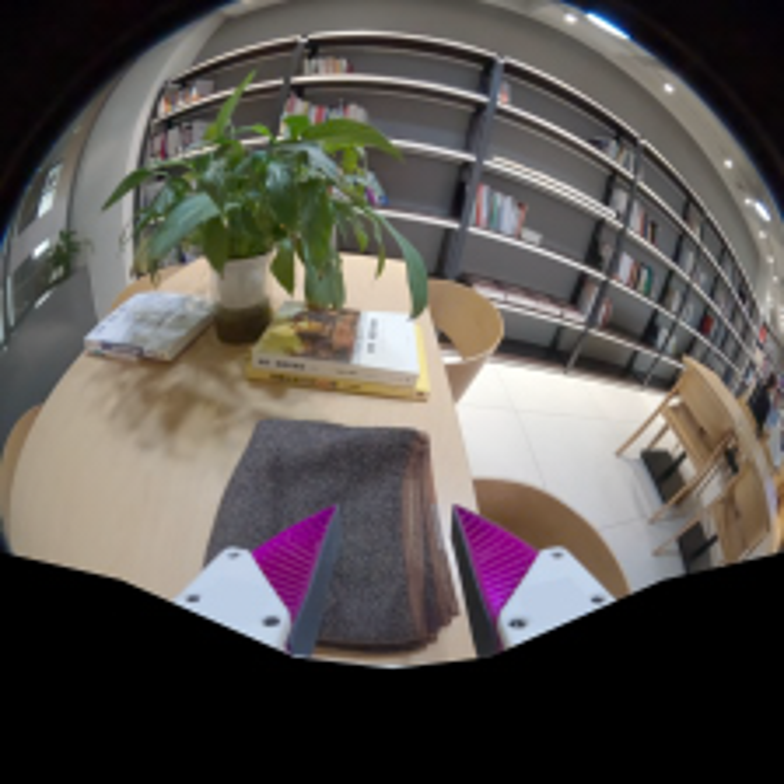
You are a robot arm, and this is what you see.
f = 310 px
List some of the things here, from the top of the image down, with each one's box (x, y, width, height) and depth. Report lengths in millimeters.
1. white book: [522, 228, 20, 17]; 1591 mm
2. white book: [616, 252, 18, 32]; 1619 mm
3. white book: [466, 276, 42, 25]; 1755 mm
4. wooden chair: [427, 280, 77, 122]; 839 mm
5. white book: [578, 280, 20, 35]; 1814 mm
6. white book: [504, 284, 35, 28]; 1785 mm
7. white book: [84, 290, 130, 70]; 377 mm
8. white book: [252, 301, 168, 87]; 390 mm
9. yellow book: [245, 326, 185, 76]; 384 mm
10. dark gray folded cloth: [206, 420, 252, 228]; 177 mm
11. wooden chair: [476, 480, 154, 118]; 324 mm

